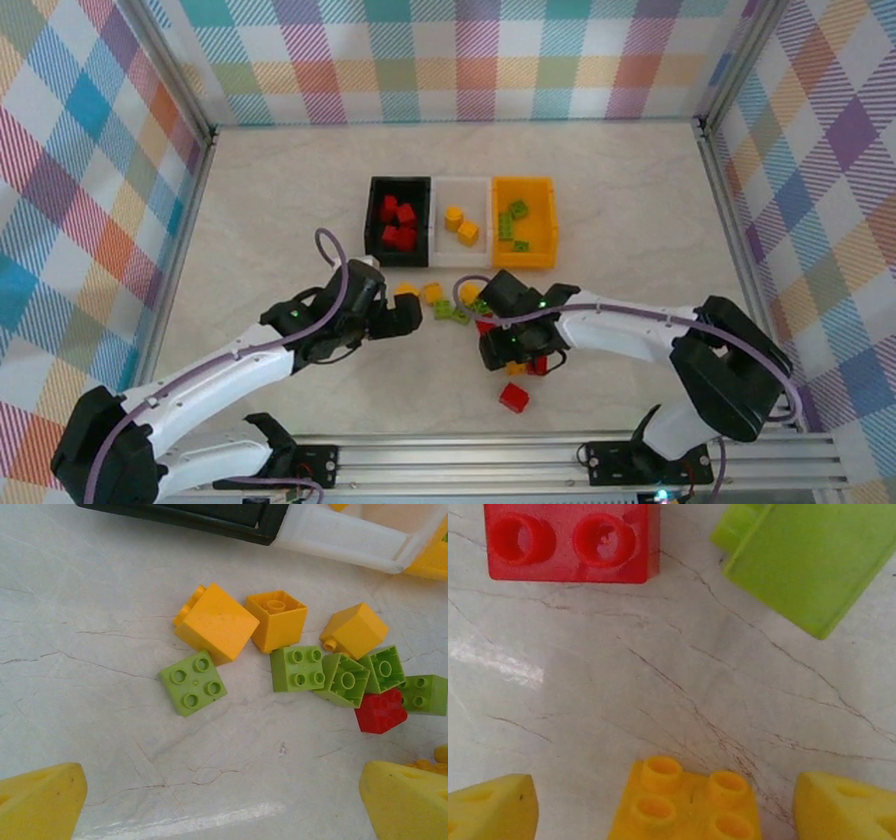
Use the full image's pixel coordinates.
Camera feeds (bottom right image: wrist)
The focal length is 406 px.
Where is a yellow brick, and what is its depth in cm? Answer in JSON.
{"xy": [688, 815], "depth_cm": 8.7}
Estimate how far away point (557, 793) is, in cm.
11.1
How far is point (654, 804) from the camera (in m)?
0.086
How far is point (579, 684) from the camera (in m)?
0.102
